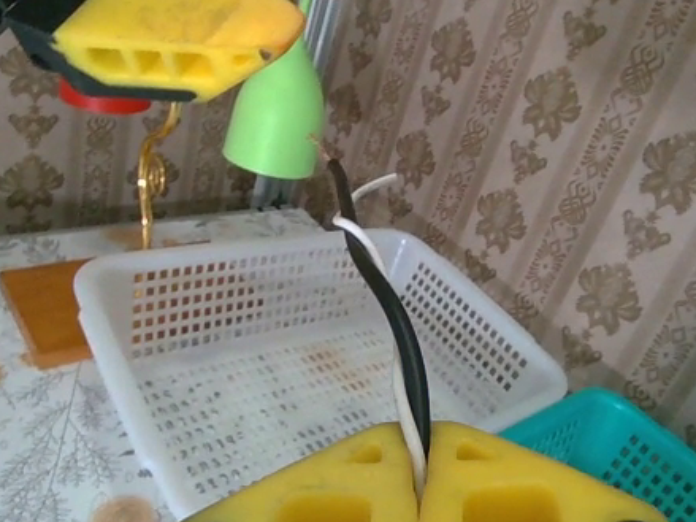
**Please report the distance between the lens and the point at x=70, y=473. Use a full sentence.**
The camera is separated from the point at x=70, y=473 by 18.4 in.

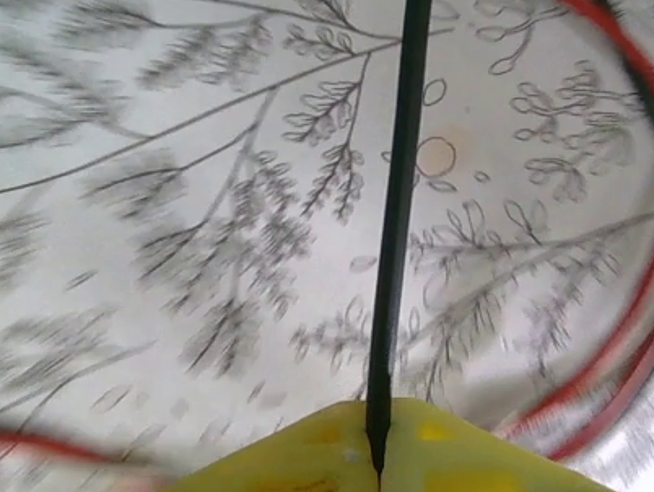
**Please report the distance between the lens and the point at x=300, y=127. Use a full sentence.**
The camera is separated from the point at x=300, y=127 by 5.1 in.

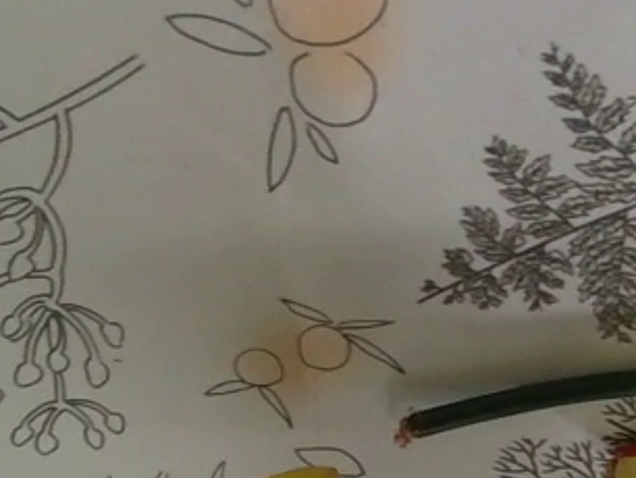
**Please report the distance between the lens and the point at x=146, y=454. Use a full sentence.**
The camera is separated from the point at x=146, y=454 by 4.6 in.

